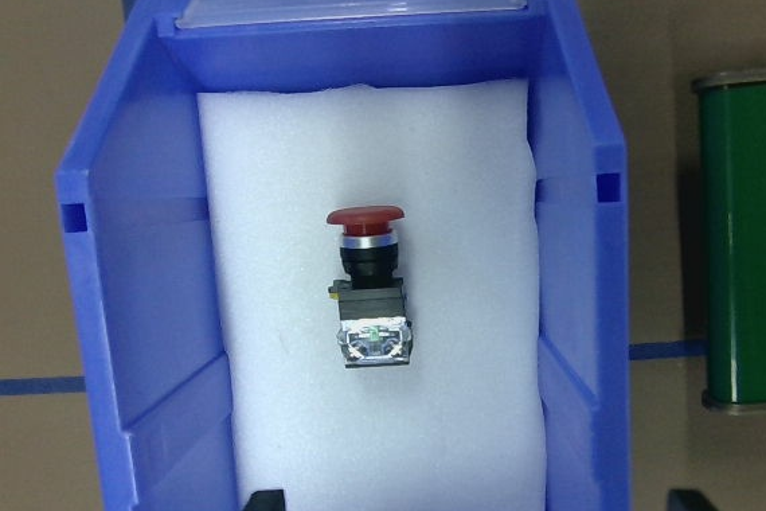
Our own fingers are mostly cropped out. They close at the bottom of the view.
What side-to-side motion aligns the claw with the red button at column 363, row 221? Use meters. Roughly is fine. 0.05 m left.
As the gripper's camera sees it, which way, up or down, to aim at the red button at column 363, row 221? Up.
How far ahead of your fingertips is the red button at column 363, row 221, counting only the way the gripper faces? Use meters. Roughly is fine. 0.14 m.
